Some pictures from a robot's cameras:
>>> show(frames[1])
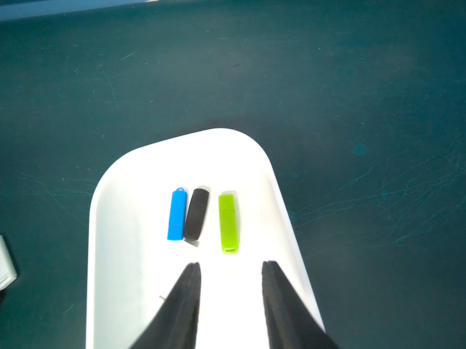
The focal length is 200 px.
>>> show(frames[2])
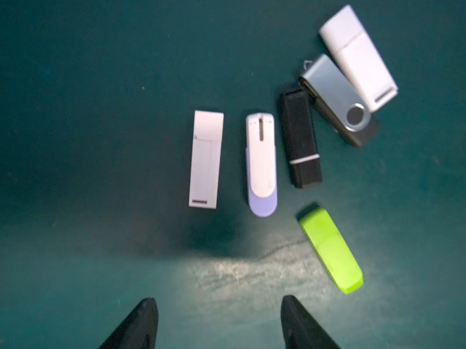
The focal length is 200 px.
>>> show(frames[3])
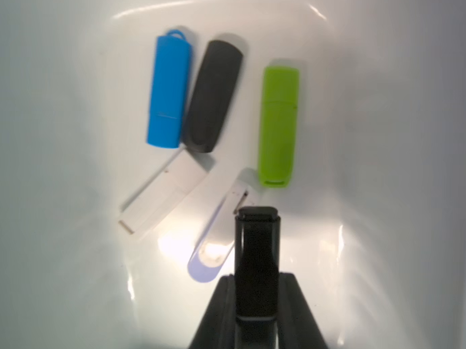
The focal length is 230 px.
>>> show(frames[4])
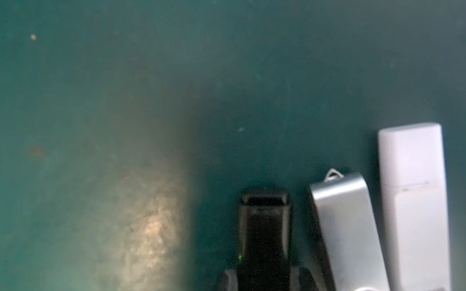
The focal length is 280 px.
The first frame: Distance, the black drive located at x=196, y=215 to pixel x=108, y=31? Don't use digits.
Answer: thirty-seven centimetres
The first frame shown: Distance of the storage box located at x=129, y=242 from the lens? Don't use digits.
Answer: twenty-one centimetres
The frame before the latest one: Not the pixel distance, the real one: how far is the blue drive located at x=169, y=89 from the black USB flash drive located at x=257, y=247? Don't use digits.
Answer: eight centimetres
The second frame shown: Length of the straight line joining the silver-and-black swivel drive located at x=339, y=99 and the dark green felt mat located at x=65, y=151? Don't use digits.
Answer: eighteen centimetres
